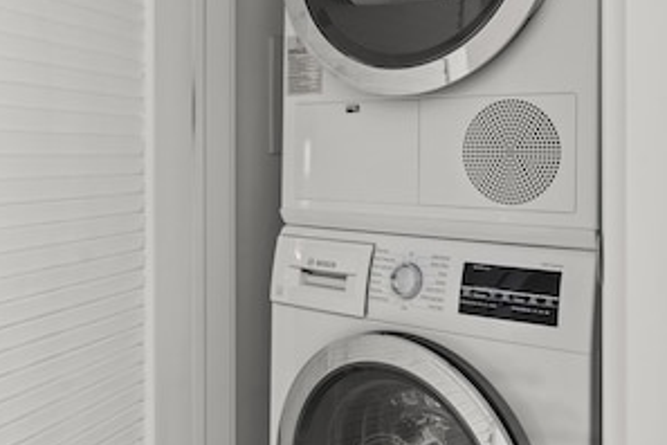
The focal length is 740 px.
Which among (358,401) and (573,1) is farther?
(358,401)

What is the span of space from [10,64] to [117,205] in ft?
0.94

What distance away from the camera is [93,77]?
4.03 ft

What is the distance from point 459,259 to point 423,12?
42 cm

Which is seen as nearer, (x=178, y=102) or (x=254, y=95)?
(x=178, y=102)

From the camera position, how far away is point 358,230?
1369mm

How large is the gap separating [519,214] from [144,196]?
650mm

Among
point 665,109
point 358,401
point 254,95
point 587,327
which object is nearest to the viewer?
point 665,109

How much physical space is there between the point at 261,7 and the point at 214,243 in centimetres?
55

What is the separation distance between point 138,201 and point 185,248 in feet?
0.45

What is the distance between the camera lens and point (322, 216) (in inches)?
55.8

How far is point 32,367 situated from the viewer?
117cm

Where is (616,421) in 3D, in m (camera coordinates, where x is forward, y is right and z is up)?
(0.86, 0.34, -0.24)

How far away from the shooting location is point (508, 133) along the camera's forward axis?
1.14m

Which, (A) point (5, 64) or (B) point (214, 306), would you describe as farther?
(B) point (214, 306)

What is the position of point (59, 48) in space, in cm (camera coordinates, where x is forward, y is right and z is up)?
(117, -41, 27)

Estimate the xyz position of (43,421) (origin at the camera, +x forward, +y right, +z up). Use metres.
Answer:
(1.19, -0.42, -0.29)

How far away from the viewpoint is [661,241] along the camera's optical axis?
2.55 feet

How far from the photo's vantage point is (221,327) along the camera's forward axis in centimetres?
150

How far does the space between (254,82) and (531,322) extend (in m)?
0.85

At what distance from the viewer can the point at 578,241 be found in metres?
1.08

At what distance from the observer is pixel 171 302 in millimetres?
1389

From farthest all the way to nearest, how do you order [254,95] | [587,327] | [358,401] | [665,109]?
1. [254,95]
2. [358,401]
3. [587,327]
4. [665,109]
